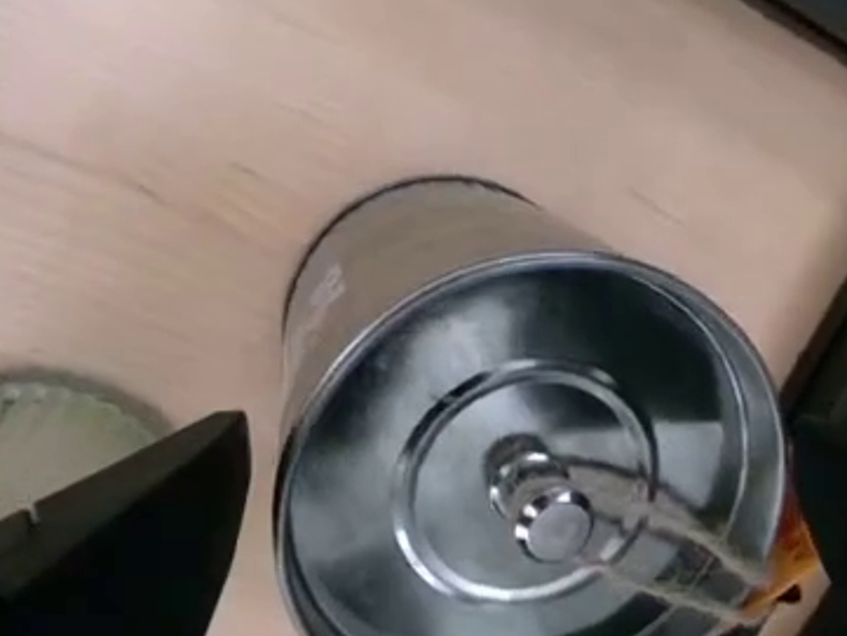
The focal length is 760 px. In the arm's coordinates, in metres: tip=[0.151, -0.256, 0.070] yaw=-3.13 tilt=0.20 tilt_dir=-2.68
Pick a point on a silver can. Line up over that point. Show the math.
Silver can: pixel (533, 393)
Going straight down, the gripper lands at: (507, 413)
Gap right in the image: about 0.004 m
Gap up in the image: about 0.003 m
Image right, in the arm's axes = (cos(yaw), sin(yaw)) = (cos(-3.13), sin(-3.13)) = (-1.000, -0.012)
Image up, in the arm's axes = (-sin(yaw), cos(yaw)) = (0.012, -1.000)
Move = gap right * image right + gap up * image up = 0.004 * (-1.000, -0.012) + 0.003 * (0.012, -1.000) = (-0.004, -0.003) m
Target = tip + move = (0.151, -0.256) + (-0.004, -0.003) = (0.147, -0.259) m
Distance to move = sqrt((-0.004)^2 + (-0.003)^2) = 0.005 m
Lined up before the move (within 0.02 m)? 0.005 < 0.02, so yes
